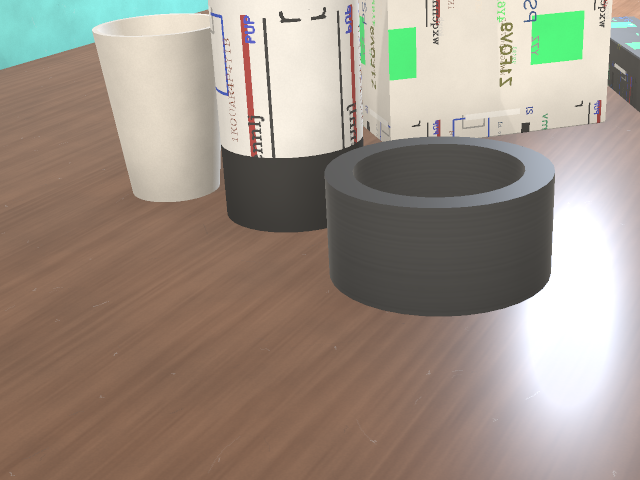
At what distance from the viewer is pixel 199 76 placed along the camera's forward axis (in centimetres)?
53.3

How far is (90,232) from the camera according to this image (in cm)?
52.0

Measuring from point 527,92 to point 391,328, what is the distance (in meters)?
0.29

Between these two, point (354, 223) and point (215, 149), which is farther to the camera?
point (215, 149)

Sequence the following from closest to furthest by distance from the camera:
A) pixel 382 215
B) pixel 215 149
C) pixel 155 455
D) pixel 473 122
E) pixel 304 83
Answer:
1. pixel 155 455
2. pixel 382 215
3. pixel 304 83
4. pixel 215 149
5. pixel 473 122

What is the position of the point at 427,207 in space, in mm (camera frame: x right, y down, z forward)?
(43, -13, 392)

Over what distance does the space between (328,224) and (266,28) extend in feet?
0.33

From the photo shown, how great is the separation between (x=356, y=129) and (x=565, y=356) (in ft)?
0.60

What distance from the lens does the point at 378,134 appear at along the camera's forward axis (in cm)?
65.1

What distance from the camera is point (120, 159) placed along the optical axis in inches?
25.22

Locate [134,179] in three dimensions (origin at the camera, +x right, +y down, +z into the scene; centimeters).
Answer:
(-10.6, -3.5, 56.2)

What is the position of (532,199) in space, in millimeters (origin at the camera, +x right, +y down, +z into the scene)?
(87, -17, 404)

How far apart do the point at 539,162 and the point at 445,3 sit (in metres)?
0.20

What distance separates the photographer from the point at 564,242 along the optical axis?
1.560 ft

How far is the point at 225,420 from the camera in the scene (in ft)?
1.13

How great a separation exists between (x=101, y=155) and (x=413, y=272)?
1.034 feet

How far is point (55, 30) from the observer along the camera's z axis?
39.47 inches

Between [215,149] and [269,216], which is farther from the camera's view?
[215,149]

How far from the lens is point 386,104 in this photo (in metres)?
0.63

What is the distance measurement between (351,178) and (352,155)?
34 mm

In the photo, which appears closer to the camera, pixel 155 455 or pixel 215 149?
pixel 155 455

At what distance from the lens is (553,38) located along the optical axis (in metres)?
0.63

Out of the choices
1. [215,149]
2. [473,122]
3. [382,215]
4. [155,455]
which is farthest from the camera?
[473,122]
